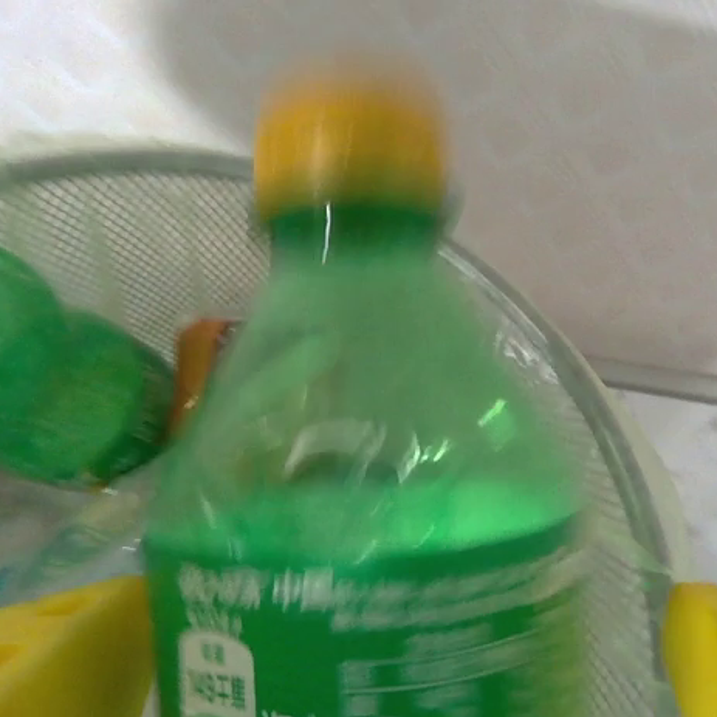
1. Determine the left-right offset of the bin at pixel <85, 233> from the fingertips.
left by 11.0 centimetres
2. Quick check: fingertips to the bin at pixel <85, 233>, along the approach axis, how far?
approximately 13.3 centimetres
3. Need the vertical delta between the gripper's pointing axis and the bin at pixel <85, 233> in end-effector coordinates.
up by 3.1 centimetres
